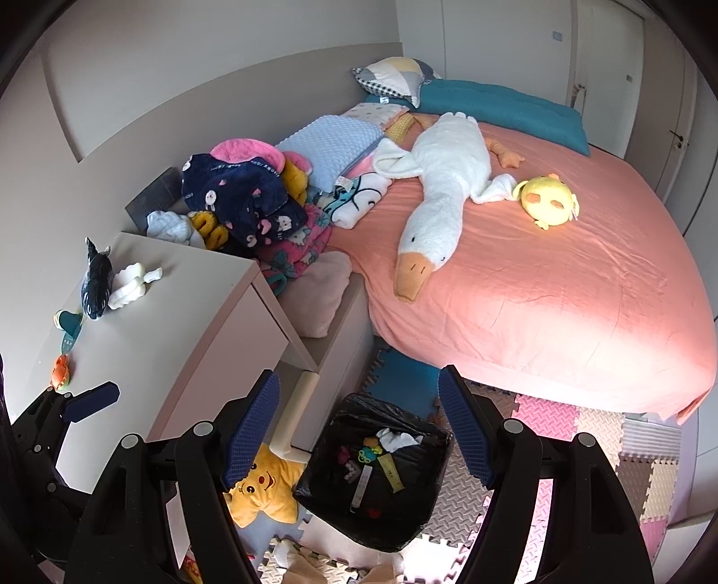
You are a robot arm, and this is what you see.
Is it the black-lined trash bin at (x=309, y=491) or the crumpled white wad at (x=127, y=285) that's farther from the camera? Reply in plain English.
As for the black-lined trash bin at (x=309, y=491) and the crumpled white wad at (x=127, y=285), the farther away is the black-lined trash bin.
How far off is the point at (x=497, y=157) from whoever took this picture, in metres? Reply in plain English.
From the lens, the point at (x=497, y=157) is about 0.928 metres away.
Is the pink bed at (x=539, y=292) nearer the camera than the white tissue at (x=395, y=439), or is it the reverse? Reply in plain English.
Of the pink bed at (x=539, y=292) and the white tissue at (x=395, y=439), the one in front from the camera's view is the pink bed.
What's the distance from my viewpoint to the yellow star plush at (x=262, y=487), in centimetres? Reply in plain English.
The yellow star plush at (x=262, y=487) lies at roughly 68.5 centimetres from the camera.
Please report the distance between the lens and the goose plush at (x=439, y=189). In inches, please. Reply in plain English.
The goose plush at (x=439, y=189) has a depth from the camera of 26.4 inches.
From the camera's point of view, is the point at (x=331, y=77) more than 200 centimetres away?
nope
